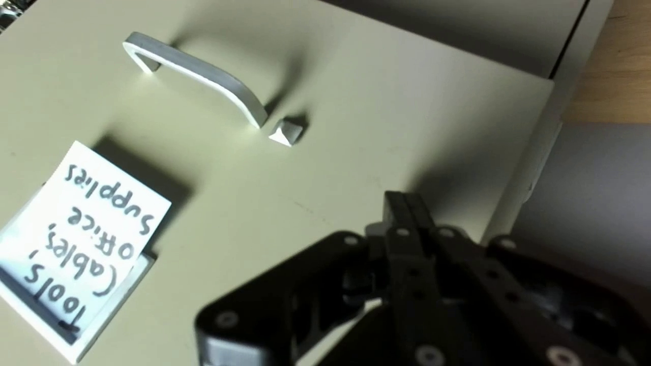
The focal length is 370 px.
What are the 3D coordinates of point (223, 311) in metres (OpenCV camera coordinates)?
(-0.026, 0.031, 0.092)

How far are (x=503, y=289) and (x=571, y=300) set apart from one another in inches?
1.04

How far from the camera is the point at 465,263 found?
0.345ft

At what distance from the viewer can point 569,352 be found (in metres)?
0.07

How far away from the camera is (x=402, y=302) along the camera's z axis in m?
0.09

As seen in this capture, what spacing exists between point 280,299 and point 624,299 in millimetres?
87

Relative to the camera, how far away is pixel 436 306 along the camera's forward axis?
89 mm

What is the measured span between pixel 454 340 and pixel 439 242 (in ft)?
0.16

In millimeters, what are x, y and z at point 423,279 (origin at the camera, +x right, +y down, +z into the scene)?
(25, 25, 97)

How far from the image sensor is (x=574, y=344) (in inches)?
2.86

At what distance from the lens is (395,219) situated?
0.14 m

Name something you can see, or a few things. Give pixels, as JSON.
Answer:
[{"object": "handle", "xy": [193, 68]}]

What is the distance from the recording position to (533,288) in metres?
0.11

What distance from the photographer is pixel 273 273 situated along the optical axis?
4.23 inches

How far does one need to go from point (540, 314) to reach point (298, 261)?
64 mm
